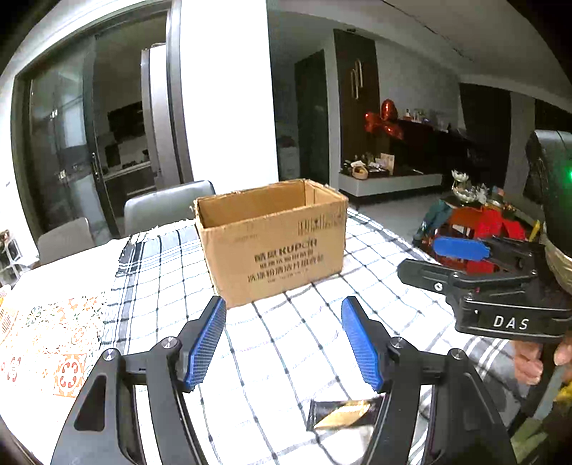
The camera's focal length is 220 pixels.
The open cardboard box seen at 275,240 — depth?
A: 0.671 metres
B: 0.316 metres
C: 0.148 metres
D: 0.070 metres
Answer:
B
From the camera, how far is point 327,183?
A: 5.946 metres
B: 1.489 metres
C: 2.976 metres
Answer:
C
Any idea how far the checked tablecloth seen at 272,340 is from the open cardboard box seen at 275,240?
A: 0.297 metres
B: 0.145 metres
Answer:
B
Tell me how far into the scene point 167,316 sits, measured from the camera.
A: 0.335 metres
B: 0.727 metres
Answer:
A
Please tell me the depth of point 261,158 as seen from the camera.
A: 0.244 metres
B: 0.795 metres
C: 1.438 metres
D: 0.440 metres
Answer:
C
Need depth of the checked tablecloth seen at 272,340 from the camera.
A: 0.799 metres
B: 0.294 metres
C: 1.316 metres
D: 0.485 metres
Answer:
B
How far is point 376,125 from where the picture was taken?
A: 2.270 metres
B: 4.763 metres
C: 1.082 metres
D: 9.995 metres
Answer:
A
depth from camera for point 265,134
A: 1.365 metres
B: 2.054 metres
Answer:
A
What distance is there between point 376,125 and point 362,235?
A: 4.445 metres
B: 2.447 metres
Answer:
B
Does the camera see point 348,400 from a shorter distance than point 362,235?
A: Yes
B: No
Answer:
A
